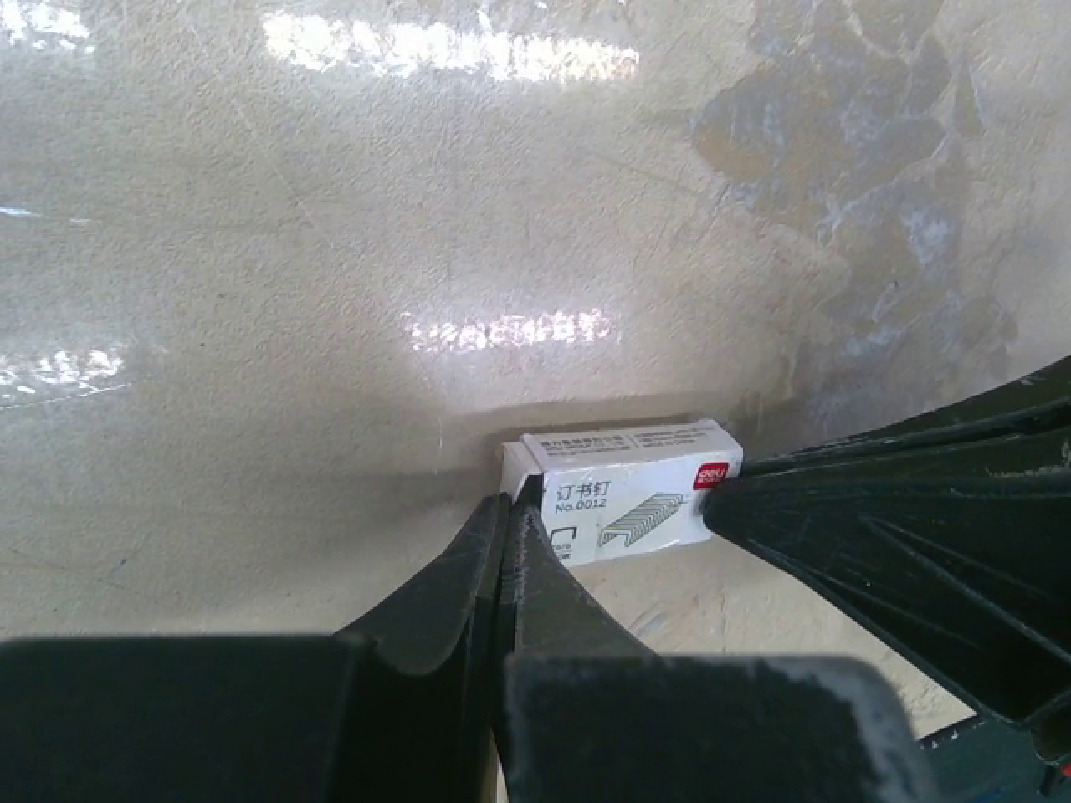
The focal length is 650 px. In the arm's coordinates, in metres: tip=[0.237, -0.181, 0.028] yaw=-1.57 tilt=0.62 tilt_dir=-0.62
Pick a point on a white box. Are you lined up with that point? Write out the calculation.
White box: pixel (623, 489)
Going straight down, the gripper lands at: (486, 482)
Error right in the image ~ 0.027 m
Error up in the image ~ 0.004 m
Image right, in the arm's axes = (cos(yaw), sin(yaw)) = (cos(-1.57), sin(-1.57)) = (0.001, -1.000)
Image up, in the arm's axes = (-sin(yaw), cos(yaw)) = (1.000, 0.001)
Move = error right * image right + error up * image up = 0.027 * (0.001, -1.000) + 0.004 * (1.000, 0.001) = (0.004, -0.027) m
Target = tip + move = (0.237, -0.181) + (0.004, -0.027) = (0.241, -0.208) m
Length of the move = sqrt(0.004**2 + (-0.027)**2) = 0.027 m
Lined up (within 0.02 m)? 0.027 >= 0.02, so no
